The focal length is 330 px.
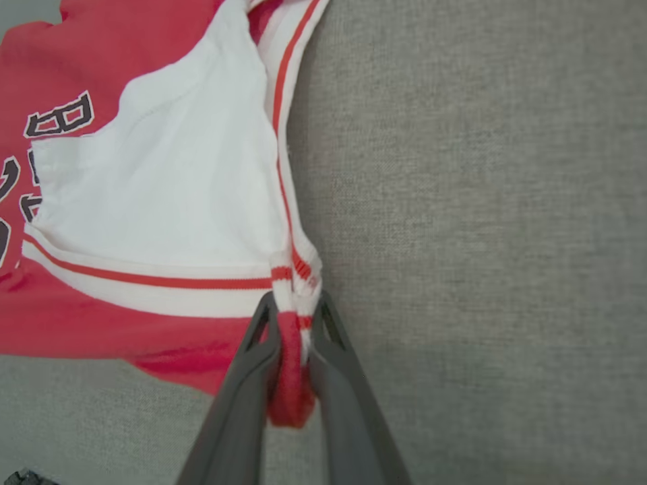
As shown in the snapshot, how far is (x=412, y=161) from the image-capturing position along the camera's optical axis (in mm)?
116

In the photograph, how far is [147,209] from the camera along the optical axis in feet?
0.48

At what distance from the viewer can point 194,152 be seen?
14.6 cm

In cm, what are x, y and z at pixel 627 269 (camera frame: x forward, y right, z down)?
(9.3, 8.0, 0.7)

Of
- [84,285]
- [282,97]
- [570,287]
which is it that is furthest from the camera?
[84,285]

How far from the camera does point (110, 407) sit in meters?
0.14

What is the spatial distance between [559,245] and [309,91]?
3.90 inches

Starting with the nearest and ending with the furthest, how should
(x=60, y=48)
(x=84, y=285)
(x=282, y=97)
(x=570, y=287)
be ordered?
1. (x=570, y=287)
2. (x=282, y=97)
3. (x=84, y=285)
4. (x=60, y=48)

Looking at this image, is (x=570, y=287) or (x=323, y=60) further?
(x=323, y=60)

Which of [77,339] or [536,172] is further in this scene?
[77,339]

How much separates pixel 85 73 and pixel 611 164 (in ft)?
0.82

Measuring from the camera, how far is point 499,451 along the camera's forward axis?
90 millimetres

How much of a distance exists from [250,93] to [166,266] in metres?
0.08

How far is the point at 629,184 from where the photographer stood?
0.10m

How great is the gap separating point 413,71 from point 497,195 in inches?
2.11

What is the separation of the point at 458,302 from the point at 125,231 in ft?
0.47

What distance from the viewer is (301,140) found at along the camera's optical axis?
0.425ft

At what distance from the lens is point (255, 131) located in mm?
132

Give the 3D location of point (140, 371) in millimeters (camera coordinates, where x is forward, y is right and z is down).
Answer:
(143, -86, 61)

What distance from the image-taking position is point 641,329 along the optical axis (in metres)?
0.09

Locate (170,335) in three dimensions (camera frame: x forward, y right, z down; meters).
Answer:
(0.131, -0.064, 0.039)
